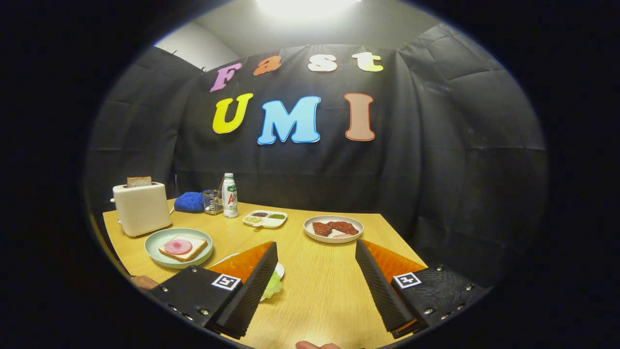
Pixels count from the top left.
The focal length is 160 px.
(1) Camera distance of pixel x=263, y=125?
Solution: Around 64.4 centimeters.
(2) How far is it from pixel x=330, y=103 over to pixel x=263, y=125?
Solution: roughly 30.8 centimeters
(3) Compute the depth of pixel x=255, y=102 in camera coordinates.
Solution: Depth: 64.1 centimeters.
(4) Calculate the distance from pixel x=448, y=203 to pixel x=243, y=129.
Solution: Around 97.1 centimeters.
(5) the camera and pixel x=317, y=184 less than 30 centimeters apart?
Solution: No
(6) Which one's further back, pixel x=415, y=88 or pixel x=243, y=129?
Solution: That's pixel x=243, y=129.
